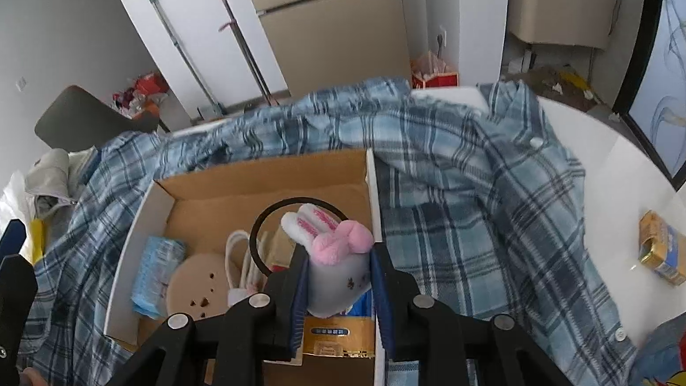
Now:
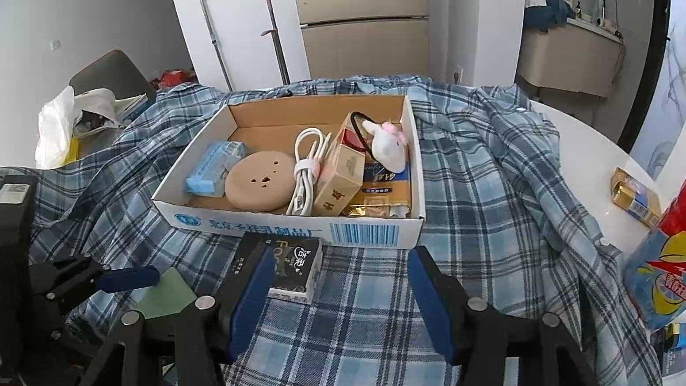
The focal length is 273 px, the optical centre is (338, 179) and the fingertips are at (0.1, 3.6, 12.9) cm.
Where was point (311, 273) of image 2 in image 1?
out of view
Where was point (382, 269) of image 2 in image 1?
out of view
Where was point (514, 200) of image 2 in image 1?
[518, 309]
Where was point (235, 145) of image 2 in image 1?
[169, 247]
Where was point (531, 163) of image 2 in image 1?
[549, 273]
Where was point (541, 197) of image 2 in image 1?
[552, 332]
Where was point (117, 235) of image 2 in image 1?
[94, 350]
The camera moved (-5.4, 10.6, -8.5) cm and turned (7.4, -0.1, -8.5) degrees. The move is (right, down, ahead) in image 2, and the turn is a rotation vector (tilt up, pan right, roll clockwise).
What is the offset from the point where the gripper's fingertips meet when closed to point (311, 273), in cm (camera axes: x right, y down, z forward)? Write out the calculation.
Same point in image 1: out of view, so can't triangulate
Estimated depth ~ 17.7 cm
Right of the camera ~ -1.8 cm
Down from the camera ~ 6.4 cm
Offset = (right, down, depth) - fingertips = (-1.8, 6.4, 17.7) - (0.1, 3.6, 12.9) = (-1.9, 2.8, 4.8) cm
Would the fingertips close on that exact spot? no
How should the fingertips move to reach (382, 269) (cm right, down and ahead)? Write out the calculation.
Same point in image 1: out of view, so can't triangulate
Estimated depth ~ 19.4 cm
Right of the camera ~ 3.3 cm
Down from the camera ~ 6.7 cm
Offset = (right, down, depth) - fingertips = (3.3, 6.7, 19.4) - (0.1, 3.6, 12.9) = (3.2, 3.1, 6.5) cm
Would the fingertips close on that exact spot? no
